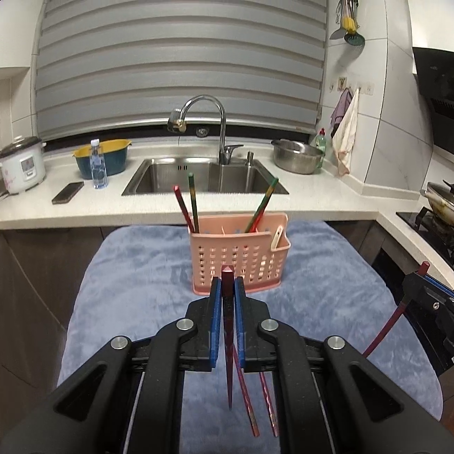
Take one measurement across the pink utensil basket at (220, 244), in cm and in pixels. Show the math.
Actual size ≈ 17.7 cm
Opposite edges: (191, 256), (288, 250)
Apparent size = √((288 − 191)² + (256 − 250)²) = 97 px
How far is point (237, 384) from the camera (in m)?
0.26
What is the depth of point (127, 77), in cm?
80.1
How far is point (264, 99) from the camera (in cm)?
99.1
